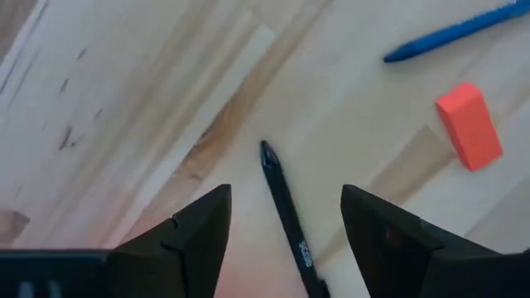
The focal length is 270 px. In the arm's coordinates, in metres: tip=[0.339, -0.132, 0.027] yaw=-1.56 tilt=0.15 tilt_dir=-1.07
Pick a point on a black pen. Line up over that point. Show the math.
Black pen: at (285, 209)
Where the gripper would land: (276, 166)
Error right in the image ≈ 0.005 m
Error up in the image ≈ -0.027 m
Image right, in the arm's axes = (cos(yaw), sin(yaw)) = (cos(-1.56), sin(-1.56)) = (0.011, -1.000)
Image up, in the arm's axes = (-sin(yaw), cos(yaw)) = (1.000, 0.011)
Move = error right · image right + error up · image up = 0.005 · (0.011, -1.000) + (-0.027) · (1.000, 0.011) = (-0.027, -0.005) m
Target = tip + move = (0.339, -0.132) + (-0.027, -0.005) = (0.312, -0.137) m
Length of the move = √((-0.027)² + (-0.005)²) = 0.027 m
Lined up before moving (within 0.02 m)? 0.027 ≥ 0.02, so no
